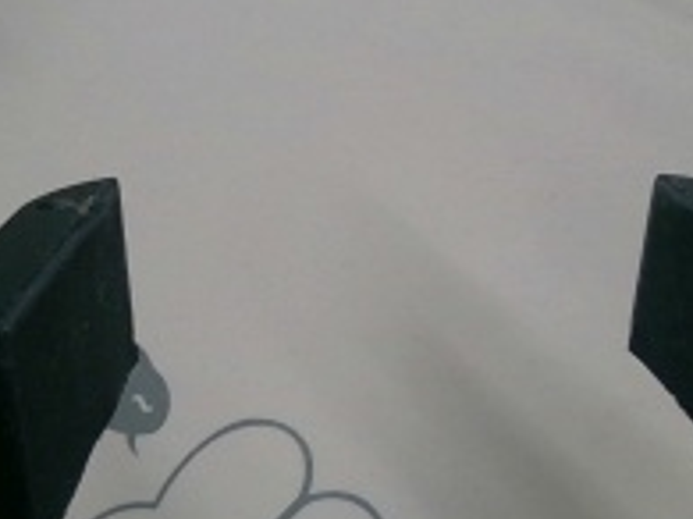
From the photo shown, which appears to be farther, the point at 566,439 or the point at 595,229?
the point at 595,229

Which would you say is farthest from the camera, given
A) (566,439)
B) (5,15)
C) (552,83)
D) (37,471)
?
(5,15)

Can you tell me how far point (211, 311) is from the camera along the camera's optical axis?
179 millimetres

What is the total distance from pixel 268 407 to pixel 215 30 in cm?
12.1

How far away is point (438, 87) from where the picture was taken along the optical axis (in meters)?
0.200

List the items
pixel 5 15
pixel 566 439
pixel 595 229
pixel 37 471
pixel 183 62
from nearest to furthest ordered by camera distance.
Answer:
pixel 37 471, pixel 566 439, pixel 595 229, pixel 183 62, pixel 5 15

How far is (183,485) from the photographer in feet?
0.520

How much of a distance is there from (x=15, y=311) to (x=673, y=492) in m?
0.118

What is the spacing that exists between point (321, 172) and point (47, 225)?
11.0 cm

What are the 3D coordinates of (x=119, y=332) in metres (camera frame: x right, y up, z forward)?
(-0.029, -0.009, 0.099)

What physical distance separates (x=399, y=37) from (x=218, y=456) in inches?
4.77

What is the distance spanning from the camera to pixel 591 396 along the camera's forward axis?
151mm

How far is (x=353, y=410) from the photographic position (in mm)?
159

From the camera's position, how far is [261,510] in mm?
153

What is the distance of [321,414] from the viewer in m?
0.160

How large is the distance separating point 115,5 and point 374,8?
0.087 m

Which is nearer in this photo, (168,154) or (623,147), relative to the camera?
(623,147)

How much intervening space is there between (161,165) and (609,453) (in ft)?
0.428

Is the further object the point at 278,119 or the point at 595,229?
the point at 278,119

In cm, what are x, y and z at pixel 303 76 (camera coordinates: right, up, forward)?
(-1.2, 5.0, 21.2)

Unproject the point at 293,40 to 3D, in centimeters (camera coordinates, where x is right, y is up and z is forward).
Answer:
(-1.5, 6.3, 22.0)

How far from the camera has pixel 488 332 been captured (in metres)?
0.162

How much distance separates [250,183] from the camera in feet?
0.643
